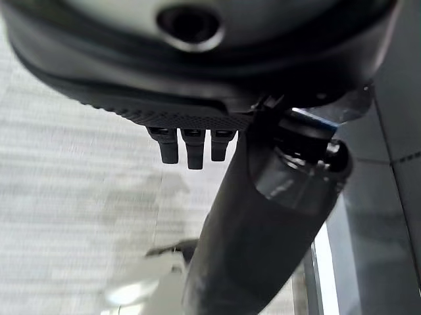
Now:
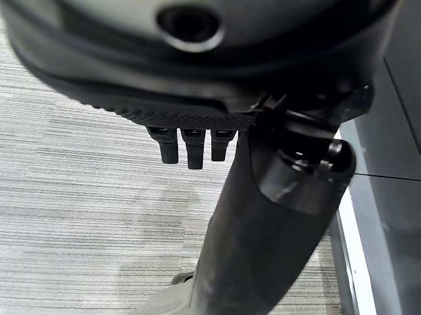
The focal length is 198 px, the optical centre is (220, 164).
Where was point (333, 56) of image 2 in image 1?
on the gripper
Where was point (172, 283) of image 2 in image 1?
[145, 255]
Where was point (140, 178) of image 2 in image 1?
[108, 153]
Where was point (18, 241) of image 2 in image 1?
out of view
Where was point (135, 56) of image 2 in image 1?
on the gripper
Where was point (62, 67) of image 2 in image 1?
on the gripper
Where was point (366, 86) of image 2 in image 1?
on the gripper
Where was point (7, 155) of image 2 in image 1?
out of view
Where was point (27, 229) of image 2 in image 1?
out of view
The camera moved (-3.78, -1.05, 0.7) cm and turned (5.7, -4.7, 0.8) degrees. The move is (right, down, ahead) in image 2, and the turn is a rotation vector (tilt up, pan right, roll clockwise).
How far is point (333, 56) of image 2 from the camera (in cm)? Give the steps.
Same point in image 1: it moves with the camera, so can't triangulate
Depth by eye ≈ 5.9 cm
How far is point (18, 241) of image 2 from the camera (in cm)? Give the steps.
Same point in image 1: out of view, so can't triangulate
Depth by eye ≈ 52.5 cm
